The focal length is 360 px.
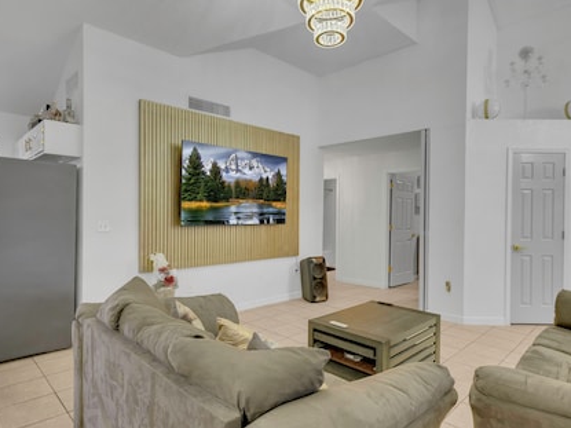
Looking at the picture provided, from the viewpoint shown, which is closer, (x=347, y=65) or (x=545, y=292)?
(x=545, y=292)

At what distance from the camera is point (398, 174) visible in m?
6.48

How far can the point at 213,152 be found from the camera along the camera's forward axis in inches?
165

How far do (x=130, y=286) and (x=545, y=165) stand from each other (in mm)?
4590

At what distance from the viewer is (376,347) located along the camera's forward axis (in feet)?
7.20

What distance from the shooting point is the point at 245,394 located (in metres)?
0.91

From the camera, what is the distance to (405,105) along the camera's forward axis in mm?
4689

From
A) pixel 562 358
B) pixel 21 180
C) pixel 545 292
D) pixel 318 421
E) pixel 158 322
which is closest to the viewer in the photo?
pixel 318 421

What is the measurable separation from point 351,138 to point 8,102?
171 inches

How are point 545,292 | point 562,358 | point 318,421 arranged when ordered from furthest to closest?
point 545,292, point 562,358, point 318,421

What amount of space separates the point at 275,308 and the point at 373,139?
9.03ft

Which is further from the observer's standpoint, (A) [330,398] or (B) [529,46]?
(B) [529,46]

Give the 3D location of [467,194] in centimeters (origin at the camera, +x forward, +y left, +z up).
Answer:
(418, -211, 22)

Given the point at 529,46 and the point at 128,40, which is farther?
the point at 529,46

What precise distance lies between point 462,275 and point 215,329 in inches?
127

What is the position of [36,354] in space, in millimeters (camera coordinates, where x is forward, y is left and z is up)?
(3120, 2233, -1258)

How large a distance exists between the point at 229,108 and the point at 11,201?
8.30ft

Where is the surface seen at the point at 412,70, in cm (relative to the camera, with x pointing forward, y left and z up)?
(461, -162, 183)

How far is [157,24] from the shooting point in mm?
3404

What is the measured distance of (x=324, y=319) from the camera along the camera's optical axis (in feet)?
8.47

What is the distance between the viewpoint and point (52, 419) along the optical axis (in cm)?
219

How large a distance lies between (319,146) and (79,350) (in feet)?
14.9

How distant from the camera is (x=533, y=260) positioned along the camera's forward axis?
4.21 m
